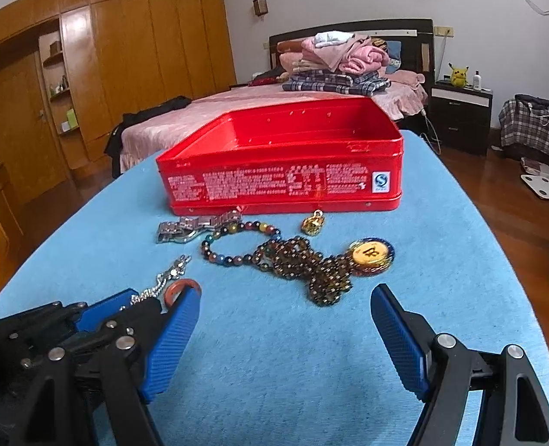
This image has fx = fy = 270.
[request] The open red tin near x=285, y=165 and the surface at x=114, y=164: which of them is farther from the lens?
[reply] the surface at x=114, y=164
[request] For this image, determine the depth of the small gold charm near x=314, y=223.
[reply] The camera is 21.5 centimeters from the small gold charm near x=314, y=223.
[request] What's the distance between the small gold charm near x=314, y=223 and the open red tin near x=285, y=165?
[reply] The distance is about 5.5 centimeters.
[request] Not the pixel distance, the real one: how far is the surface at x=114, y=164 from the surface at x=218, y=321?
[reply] approx 203.5 centimeters
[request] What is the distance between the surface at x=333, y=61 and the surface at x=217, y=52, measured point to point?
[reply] Estimated: 275.7 centimeters.
